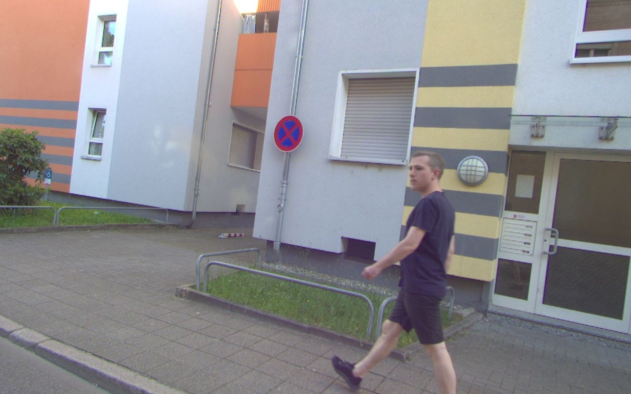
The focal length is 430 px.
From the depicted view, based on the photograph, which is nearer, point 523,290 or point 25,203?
point 523,290

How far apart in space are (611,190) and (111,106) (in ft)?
41.1

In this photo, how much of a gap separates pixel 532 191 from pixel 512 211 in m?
0.36

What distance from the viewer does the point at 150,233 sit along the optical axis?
10.3 metres

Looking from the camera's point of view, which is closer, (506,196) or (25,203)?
(506,196)

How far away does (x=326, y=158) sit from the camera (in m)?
6.99

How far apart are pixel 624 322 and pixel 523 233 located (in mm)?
1496

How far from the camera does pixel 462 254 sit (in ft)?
10.1

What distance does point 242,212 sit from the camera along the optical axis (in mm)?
14753

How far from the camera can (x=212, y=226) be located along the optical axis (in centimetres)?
1328

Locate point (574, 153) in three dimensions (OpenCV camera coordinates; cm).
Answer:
(337, -55, 588)

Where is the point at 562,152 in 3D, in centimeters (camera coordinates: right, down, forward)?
(325, -56, 593)

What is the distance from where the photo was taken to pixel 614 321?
558 centimetres

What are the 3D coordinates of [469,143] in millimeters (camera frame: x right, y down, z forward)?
(2077, -699, 6036)

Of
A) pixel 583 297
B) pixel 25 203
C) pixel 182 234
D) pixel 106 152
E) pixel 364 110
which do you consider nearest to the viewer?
pixel 583 297

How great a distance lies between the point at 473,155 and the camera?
599 cm

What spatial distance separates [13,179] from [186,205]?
13.3ft

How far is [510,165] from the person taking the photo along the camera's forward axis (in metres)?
6.19

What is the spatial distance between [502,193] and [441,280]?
3.45 metres

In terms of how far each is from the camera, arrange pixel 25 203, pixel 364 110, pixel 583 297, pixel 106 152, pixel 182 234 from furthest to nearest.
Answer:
pixel 106 152 → pixel 182 234 → pixel 25 203 → pixel 364 110 → pixel 583 297

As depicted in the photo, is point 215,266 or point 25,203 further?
point 25,203

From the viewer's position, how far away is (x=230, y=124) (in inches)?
523

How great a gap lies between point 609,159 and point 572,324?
2066mm
